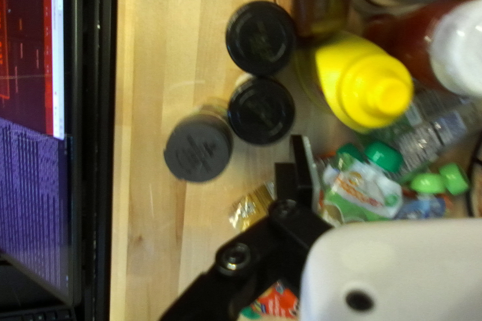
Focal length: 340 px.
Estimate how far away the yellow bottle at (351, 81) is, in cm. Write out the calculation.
Physical size ≈ 4.5 cm
Edge pixels: (330, 108), (380, 48)
Size in the image = √((380 - 330)² + (108 - 48)²) = 78 px
Distance = focal length · physical size / size in the image = 340 · 4.5 / 78 = 19.6 cm
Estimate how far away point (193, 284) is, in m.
0.098
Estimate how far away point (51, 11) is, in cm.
28.5
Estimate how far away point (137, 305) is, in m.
0.371
